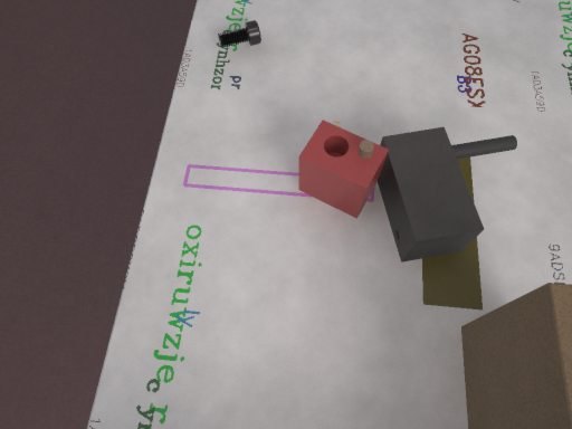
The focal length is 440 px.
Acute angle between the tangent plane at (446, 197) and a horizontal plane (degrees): 0 degrees
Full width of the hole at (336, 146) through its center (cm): 2.1 centimetres
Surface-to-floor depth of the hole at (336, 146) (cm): 2.6 centimetres
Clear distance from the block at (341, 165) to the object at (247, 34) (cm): 15.5 centimetres
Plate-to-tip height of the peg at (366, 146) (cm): 1.0 centimetres
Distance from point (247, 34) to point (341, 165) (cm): 21.6 centimetres
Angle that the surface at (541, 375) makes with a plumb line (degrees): 0 degrees
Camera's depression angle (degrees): 66 degrees
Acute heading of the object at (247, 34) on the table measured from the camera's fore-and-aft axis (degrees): 76 degrees
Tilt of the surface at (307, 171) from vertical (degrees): 0 degrees
